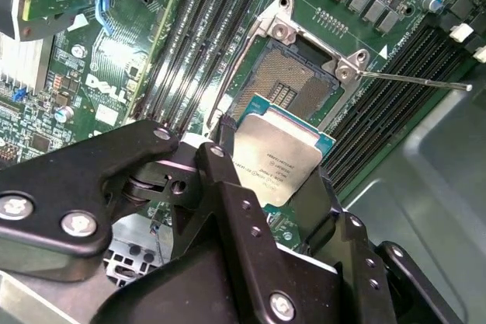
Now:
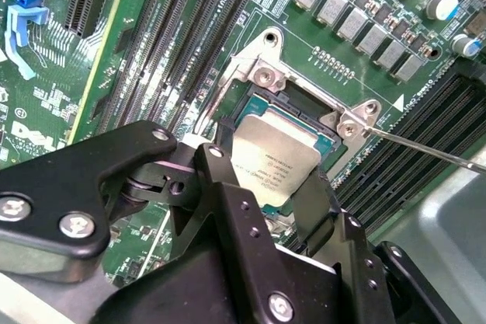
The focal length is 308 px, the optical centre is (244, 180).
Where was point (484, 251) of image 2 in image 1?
[450, 164]
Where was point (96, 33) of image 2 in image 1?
[155, 1]
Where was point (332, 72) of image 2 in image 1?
[331, 28]
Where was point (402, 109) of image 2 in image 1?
[386, 57]
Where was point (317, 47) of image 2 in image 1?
[319, 8]
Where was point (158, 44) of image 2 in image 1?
[201, 9]
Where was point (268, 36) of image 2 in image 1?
[282, 1]
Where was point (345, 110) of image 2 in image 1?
[341, 58]
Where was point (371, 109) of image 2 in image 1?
[362, 58]
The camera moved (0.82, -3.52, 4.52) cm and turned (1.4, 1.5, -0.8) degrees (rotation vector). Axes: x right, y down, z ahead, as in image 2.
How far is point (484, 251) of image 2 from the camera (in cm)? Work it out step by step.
Same point in image 1: (450, 164)
Lens distortion: small
Corrected for the turn = (450, 164) rotated by (-1.4, -1.5, 0.8) degrees = (439, 175)
Parallax in y = 175 − 251 = -76 px
Pixels from centre = 175 − 180 = -5 px
Depth = (focal length × move down − pixels from centre × move ahead) / parallax = (308 × (-3.52) − (-5) × 4.52) / (-76) = (-1084.16 − (-22.6)) / (-76) = -1061.56 / (-76) = 14.0 cm
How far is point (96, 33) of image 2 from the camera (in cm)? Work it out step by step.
Same point in image 1: (155, 1)
Lens distortion: small
Corrected for the turn = (155, 1) rotated by (-1.4, -1.5, 0.8) degrees = (150, 8)
Parallax in x = 150 − 96 = 54 px
Pixels from centre = 150 − 244 = -94 px
Depth = (focal length × move right − pixels from centre × move ahead) / parallax = (308 × 0.82 − (-94) × 4.52) / 54 = (252.56 − (-424.88)) / 54 = 677.44 / 54 = 12.5 cm
